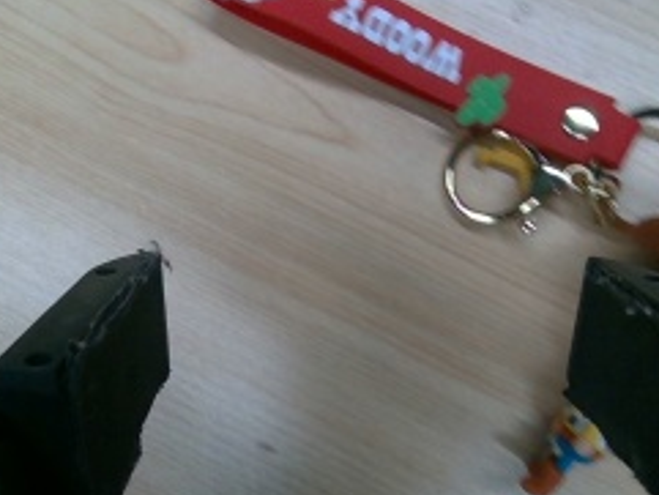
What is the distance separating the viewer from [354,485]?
0.490 ft

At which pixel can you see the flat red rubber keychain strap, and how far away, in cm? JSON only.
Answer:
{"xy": [414, 53], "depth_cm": 14.0}

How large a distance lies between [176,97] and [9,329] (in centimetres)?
7.6

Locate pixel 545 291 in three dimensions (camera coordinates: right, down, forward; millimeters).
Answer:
(53, 11, 148)

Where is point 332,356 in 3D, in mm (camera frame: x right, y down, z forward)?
(1, 28, 150)

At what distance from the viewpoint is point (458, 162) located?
15.0cm

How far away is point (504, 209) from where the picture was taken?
0.149 metres

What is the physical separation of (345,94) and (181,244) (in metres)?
0.057

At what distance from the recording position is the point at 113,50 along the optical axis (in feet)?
0.511

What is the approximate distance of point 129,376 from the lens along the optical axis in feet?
0.274

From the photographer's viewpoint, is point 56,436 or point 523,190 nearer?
point 56,436

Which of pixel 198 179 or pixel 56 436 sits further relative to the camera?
pixel 198 179

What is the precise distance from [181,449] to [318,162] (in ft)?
0.270

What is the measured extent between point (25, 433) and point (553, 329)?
121 millimetres

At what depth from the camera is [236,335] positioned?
0.499 feet

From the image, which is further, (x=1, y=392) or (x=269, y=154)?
(x=269, y=154)

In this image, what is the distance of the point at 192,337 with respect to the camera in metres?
0.153

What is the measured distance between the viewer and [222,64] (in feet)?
0.505
